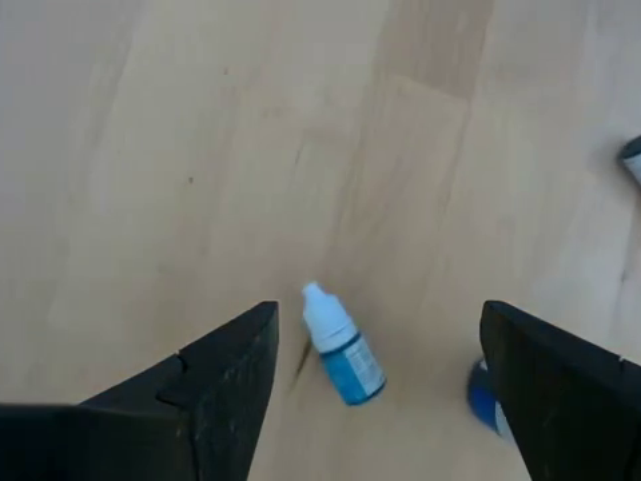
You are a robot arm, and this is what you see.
whats closer to the camera the surface at (x=50, y=386) or the surface at (x=349, y=34) The surface at (x=50, y=386) is closer to the camera.
depth from camera for the surface at (x=80, y=421)
I need it in inches. 1.6 in or so.
Looking at this photo, what's the depth of the blue-capped bottle located at (x=482, y=393), in inches? Maybe 7.1 in.
What's the depth of the surface at (x=553, y=454) in this frame, in inches? About 2.9 in.
Please report the distance between the lens and the surface at (x=477, y=413). I need it in inches. That's 7.2 in.
